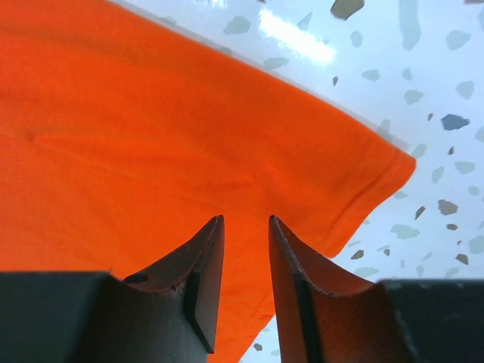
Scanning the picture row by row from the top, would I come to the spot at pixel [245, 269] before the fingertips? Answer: no
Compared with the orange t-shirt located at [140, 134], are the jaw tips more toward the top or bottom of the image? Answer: bottom
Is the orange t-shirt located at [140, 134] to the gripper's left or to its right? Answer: left
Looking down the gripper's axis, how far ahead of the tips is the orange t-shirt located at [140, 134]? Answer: approx. 0.069 metres
